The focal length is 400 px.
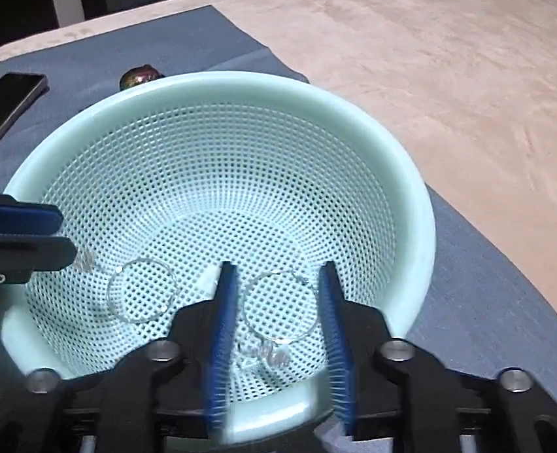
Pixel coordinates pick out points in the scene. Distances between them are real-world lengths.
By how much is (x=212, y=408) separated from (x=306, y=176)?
7.42 inches

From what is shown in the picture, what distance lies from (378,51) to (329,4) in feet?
0.523

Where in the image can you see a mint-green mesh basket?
[403,198]

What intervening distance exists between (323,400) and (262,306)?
10.4cm

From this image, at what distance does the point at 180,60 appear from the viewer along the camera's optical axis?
39.4 cm

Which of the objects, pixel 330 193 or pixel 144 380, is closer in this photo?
pixel 144 380

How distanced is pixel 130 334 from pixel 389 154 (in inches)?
6.51

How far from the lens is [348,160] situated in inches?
8.48

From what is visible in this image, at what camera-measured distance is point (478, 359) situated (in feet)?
0.643

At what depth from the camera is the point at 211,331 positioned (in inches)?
3.48

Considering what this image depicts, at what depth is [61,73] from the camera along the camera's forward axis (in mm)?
382

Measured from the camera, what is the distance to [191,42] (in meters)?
0.421

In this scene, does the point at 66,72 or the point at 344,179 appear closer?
the point at 344,179

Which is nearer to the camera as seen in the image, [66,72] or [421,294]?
[421,294]

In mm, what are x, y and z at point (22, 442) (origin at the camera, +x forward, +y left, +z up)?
(50, 41, -37)

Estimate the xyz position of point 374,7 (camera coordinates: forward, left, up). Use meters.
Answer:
(0.517, -0.145, 0.317)

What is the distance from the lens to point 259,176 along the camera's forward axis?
0.259 m

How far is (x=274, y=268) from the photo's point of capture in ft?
0.774
